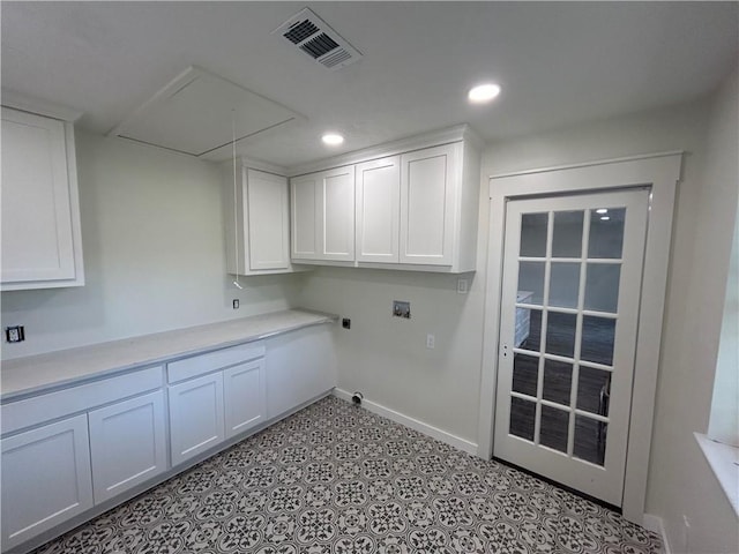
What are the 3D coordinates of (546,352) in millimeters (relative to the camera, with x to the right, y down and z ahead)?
(1296, 553, 2225)

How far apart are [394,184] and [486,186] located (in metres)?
0.72

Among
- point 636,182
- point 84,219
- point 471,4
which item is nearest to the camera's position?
point 471,4

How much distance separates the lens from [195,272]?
288 centimetres

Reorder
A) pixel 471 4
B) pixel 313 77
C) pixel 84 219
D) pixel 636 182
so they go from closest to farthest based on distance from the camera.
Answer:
1. pixel 471 4
2. pixel 313 77
3. pixel 636 182
4. pixel 84 219

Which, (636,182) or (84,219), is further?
(84,219)

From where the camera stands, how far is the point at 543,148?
2139mm

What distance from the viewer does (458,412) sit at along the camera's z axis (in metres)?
2.63

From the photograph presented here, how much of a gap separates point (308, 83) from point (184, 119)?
100 centimetres

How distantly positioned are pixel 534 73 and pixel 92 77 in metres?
2.16

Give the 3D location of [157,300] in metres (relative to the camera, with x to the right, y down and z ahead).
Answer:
(-1.84, 0.21, 2.64)

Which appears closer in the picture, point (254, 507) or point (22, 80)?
point (22, 80)

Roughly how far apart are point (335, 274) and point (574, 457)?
2608mm

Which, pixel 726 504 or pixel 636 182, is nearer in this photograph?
pixel 726 504

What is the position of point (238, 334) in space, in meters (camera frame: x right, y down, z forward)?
(-1.15, 0.50, 2.67)

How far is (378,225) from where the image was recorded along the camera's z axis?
102 inches

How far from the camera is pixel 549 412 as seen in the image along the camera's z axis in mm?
2252

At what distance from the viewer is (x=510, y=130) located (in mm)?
2139

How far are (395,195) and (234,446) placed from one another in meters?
2.54

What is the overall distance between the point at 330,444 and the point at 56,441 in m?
1.79

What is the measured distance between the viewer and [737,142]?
131cm

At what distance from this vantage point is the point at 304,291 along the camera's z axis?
3789 mm

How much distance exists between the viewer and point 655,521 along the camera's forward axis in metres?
1.86
